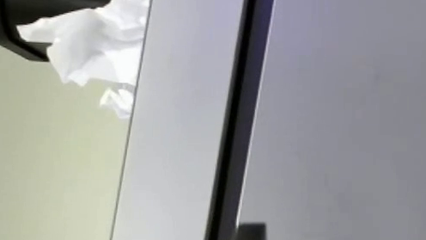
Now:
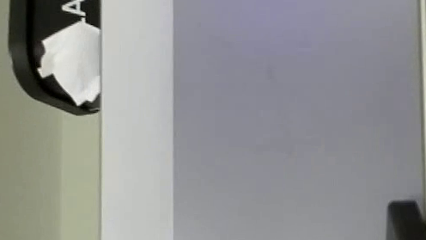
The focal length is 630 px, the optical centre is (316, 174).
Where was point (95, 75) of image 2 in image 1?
[89, 55]
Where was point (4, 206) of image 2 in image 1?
out of view
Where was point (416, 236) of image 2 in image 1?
on the gripper
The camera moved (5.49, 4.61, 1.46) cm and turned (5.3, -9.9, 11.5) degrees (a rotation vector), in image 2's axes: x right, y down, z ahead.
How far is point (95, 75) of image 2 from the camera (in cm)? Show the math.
Match in image 1: (89, 55)
Lens distortion: small
Corrected for the turn = (89, 55) rotated by (-5.3, 9.9, -11.5) degrees = (195, 153)
Shift in x = 195 - 95 = 100 px
Pixels from centre = 195 - 316 = -121 px
Depth = (focal length × move right - pixels from centre × move ahead) / shift = (630 × 5.49 - (-121) × 1.46) / 100 = (3458.7 - (-176.66)) / 100 = 3635.36 / 100 = 36.4 cm
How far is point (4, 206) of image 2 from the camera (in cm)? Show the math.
Match in image 1: out of view, so can't triangulate
Estimated depth ≈ 93.1 cm
